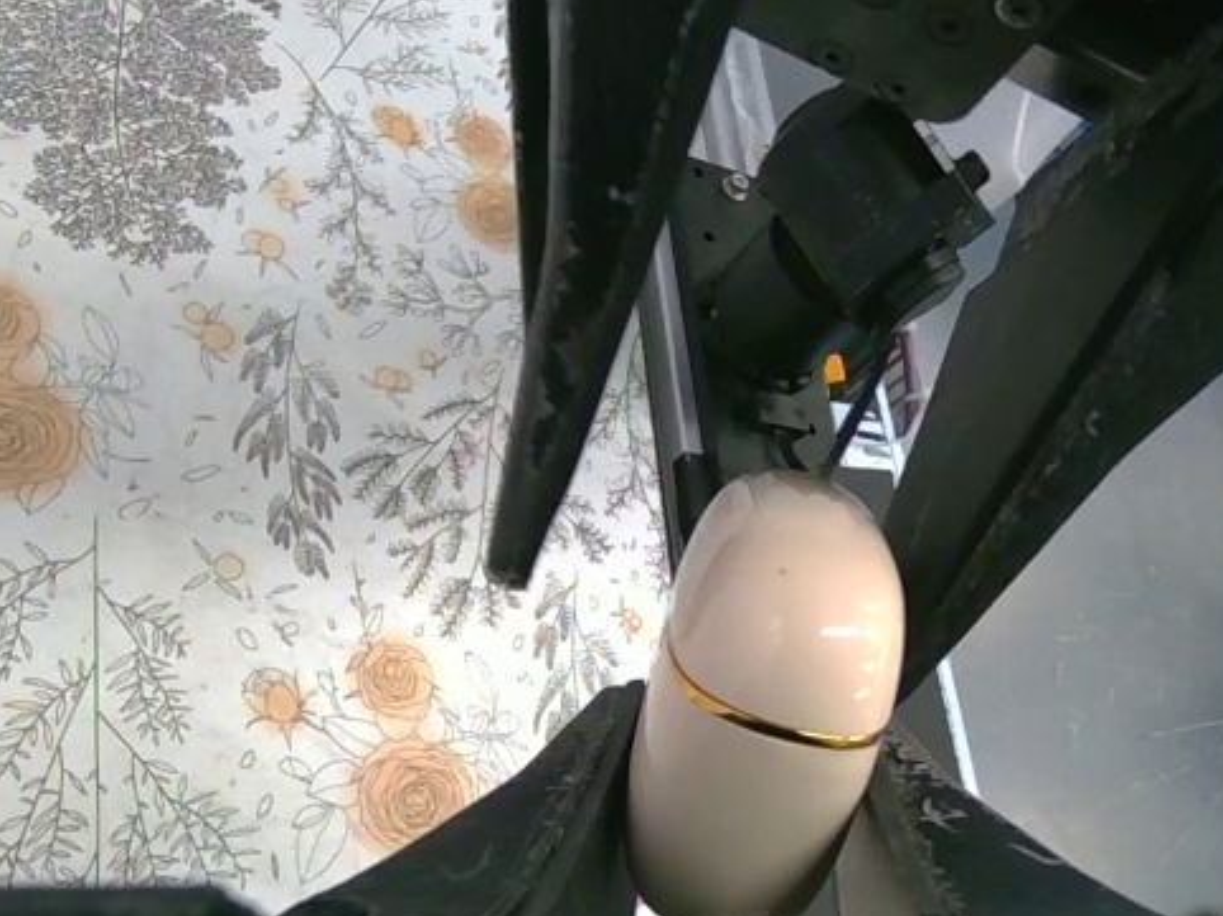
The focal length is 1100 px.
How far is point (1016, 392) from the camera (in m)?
0.12
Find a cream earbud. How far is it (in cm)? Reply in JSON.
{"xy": [782, 640], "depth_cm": 9.6}
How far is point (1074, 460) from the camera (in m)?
0.11
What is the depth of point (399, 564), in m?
0.39
